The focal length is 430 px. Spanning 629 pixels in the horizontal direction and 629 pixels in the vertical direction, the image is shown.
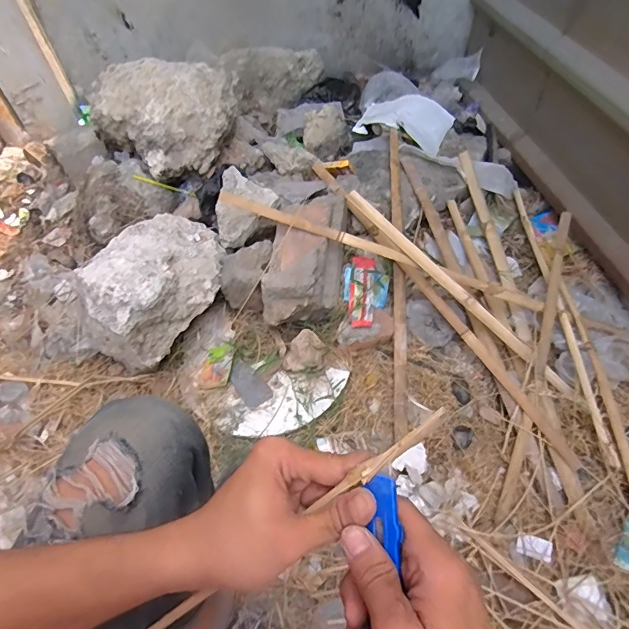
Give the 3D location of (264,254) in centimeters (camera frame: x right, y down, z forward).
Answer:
(-11.2, -13.4, 95.8)

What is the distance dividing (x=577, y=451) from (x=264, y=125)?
1.198 m

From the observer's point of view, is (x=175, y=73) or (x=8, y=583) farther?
(x=175, y=73)

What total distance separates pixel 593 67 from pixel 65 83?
1.441m

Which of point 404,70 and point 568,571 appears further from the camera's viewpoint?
point 404,70

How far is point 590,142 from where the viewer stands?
1.028 m

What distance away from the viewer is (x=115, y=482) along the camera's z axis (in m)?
0.330

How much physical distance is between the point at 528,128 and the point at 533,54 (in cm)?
17.7

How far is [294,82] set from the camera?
1.380 meters

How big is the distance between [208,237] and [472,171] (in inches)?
28.51

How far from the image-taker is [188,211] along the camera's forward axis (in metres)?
1.098

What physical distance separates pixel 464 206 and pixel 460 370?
1.616 ft

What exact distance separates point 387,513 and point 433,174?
3.448 feet

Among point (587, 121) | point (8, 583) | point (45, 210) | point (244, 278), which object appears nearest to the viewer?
point (8, 583)

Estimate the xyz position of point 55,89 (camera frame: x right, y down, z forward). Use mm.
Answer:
(-789, -685, 1311)

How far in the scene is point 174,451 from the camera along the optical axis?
36.1cm

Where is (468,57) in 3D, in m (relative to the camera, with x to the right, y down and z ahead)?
(0.499, -0.832, 1.393)

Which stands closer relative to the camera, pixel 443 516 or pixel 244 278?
pixel 443 516

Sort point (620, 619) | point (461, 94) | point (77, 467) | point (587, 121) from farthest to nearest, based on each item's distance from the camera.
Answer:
point (461, 94)
point (587, 121)
point (620, 619)
point (77, 467)

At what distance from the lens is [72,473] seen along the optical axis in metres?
0.339

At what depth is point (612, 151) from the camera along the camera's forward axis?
0.979 m

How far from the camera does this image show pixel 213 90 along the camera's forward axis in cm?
108.3

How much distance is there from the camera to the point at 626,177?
948 mm
